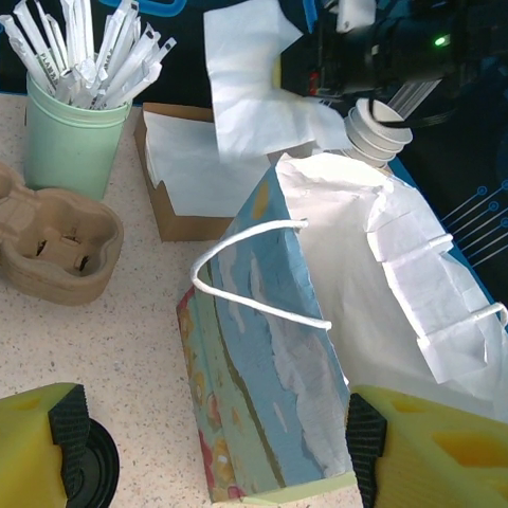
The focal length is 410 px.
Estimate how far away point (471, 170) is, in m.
0.785
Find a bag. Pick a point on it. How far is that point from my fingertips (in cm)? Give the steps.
Where the fingertips would meet: pixel (214, 404), depth ≈ 9.3 cm
Bag: pixel (360, 258), depth ≈ 36.4 cm
Ahead = object depth - fingertip depth = 36.4 - 9.3 = 27.1 cm
Right of the fingertips ≈ 13.3 cm
Down from the fingertips ≈ -3.0 cm
Straight-line distance = √(ahead² + right² + down²) = √(27.1² + 13.3² + (-3.0)²) = 30.3 cm
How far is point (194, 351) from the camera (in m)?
0.437
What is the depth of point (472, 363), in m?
0.279
